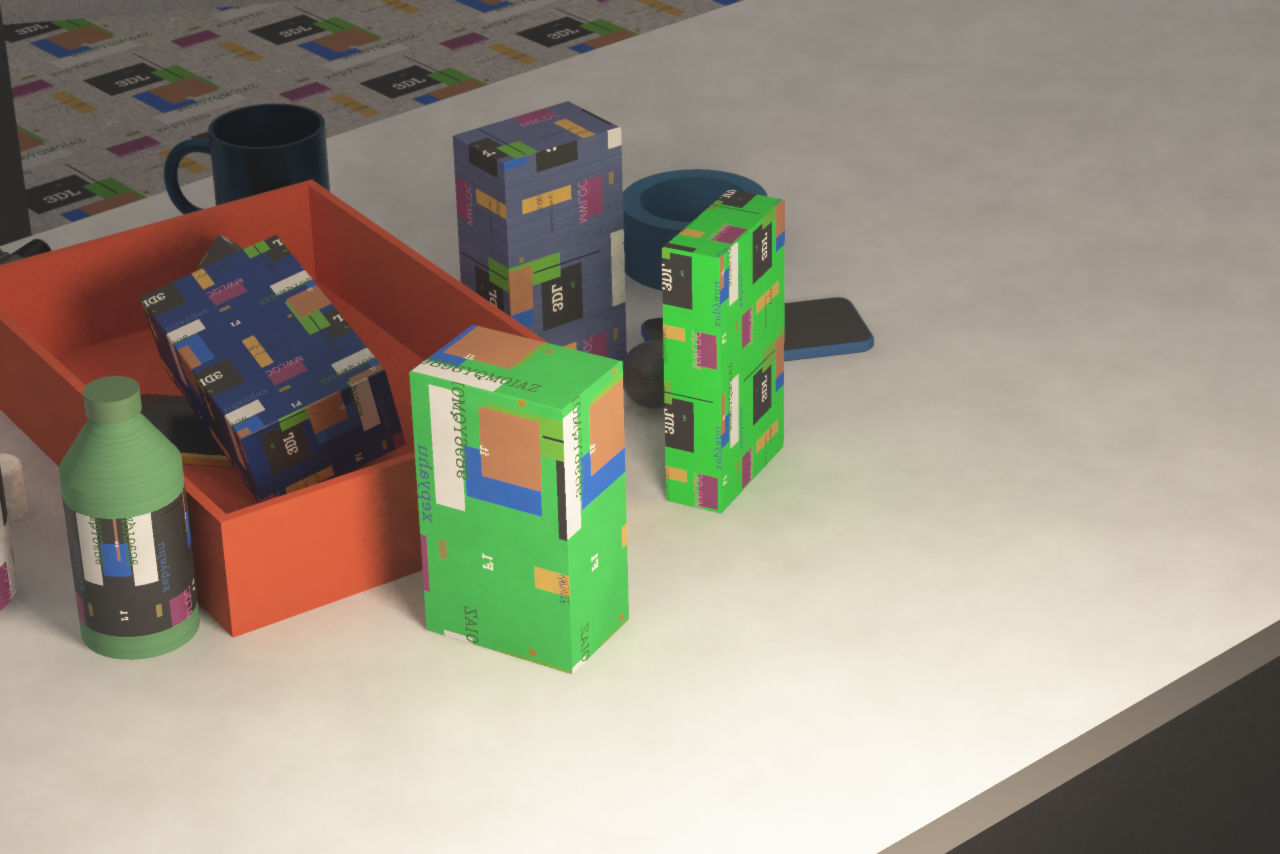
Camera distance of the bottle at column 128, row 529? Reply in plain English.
The distance from the camera to the bottle at column 128, row 529 is 1.5 meters.

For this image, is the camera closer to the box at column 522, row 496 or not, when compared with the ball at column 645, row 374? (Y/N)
Y

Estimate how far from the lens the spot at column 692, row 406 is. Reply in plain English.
The distance from the camera to the spot at column 692, row 406 is 1.7 meters.

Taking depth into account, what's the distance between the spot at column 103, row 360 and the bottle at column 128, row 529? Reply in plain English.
The 3D distance between the spot at column 103, row 360 and the bottle at column 128, row 529 comes to 0.4 meters.

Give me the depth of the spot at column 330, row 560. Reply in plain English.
Seen from the camera, the spot at column 330, row 560 lies at a depth of 1.6 meters.

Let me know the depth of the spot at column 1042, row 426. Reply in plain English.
Along the camera's viewing axis, the spot at column 1042, row 426 is 1.8 meters out.

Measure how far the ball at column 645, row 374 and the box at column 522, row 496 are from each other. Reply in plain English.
The 3D distance between the ball at column 645, row 374 and the box at column 522, row 496 comes to 0.3 meters.

